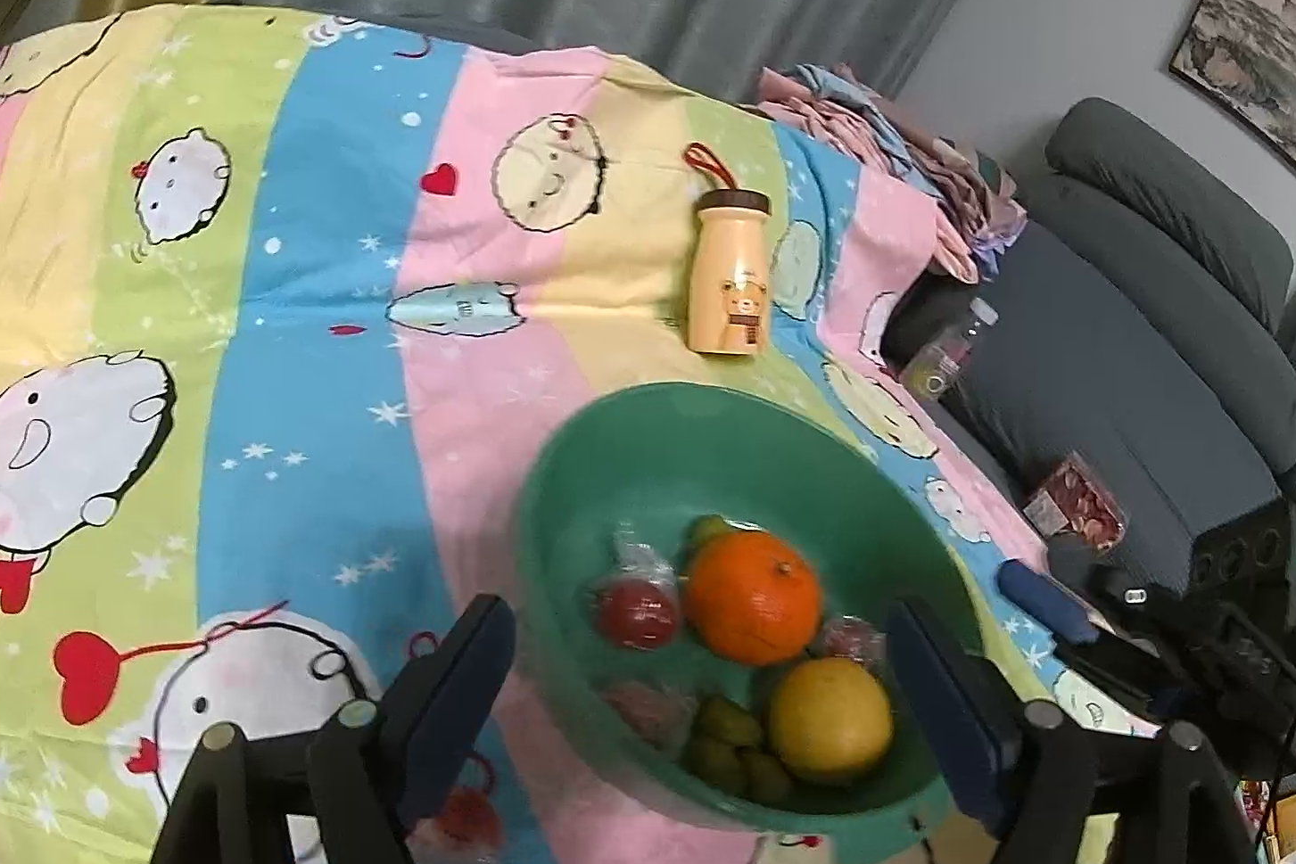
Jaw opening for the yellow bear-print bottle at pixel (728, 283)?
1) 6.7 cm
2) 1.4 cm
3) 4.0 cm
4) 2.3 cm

1) 6.7 cm

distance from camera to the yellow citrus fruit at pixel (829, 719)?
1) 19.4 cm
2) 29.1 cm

1) 19.4 cm

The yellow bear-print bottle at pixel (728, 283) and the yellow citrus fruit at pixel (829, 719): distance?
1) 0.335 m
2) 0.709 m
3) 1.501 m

1) 0.335 m

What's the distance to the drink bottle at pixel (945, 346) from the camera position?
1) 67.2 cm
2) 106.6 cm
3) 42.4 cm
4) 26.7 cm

1) 67.2 cm

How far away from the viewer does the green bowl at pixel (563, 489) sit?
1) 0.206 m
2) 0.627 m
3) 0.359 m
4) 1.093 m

1) 0.206 m

